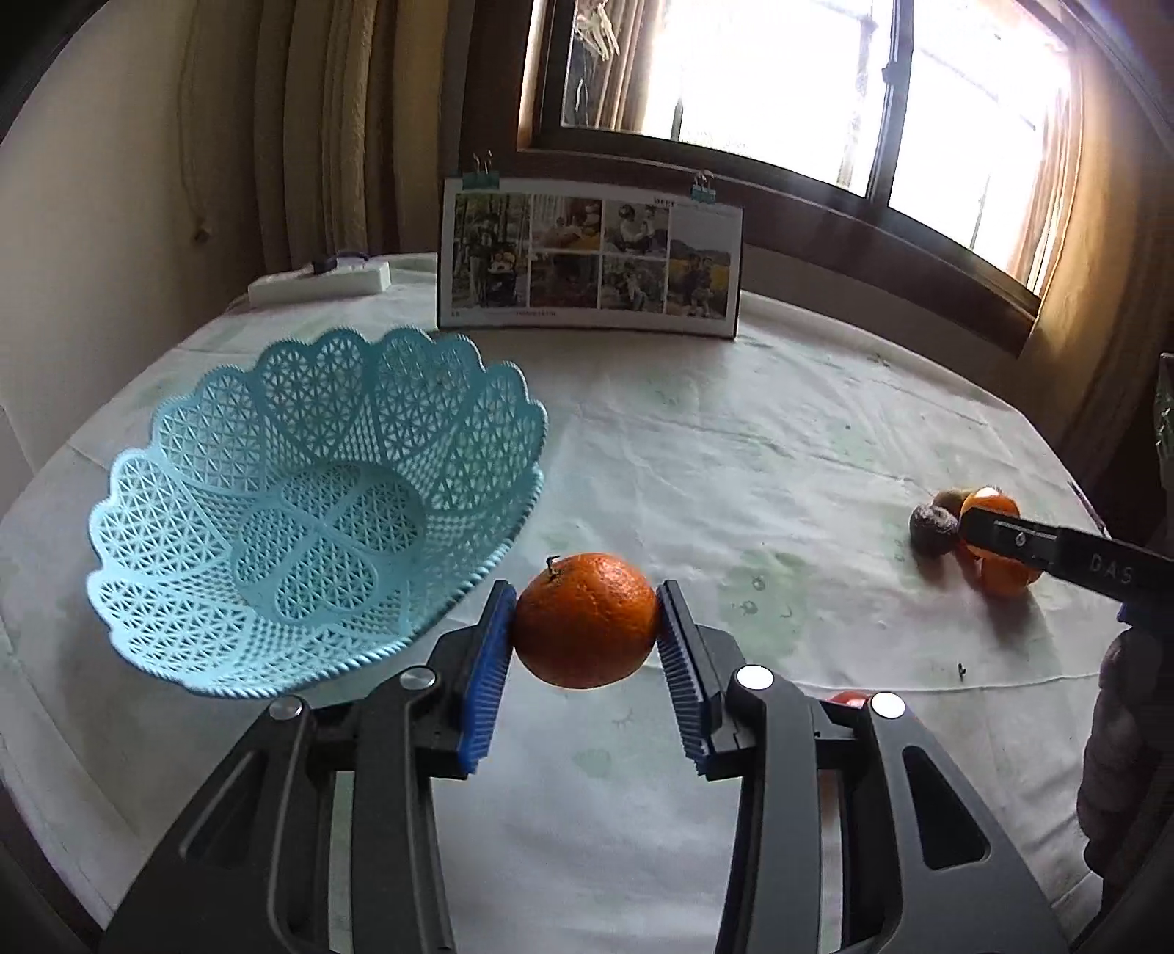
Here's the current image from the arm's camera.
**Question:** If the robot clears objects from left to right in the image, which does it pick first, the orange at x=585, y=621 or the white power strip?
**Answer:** the white power strip

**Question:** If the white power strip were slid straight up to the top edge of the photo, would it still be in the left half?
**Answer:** yes

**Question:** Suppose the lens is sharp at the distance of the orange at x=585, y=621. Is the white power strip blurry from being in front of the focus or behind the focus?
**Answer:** behind the focus

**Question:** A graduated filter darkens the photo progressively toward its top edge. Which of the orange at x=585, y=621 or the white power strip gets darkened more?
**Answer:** the white power strip

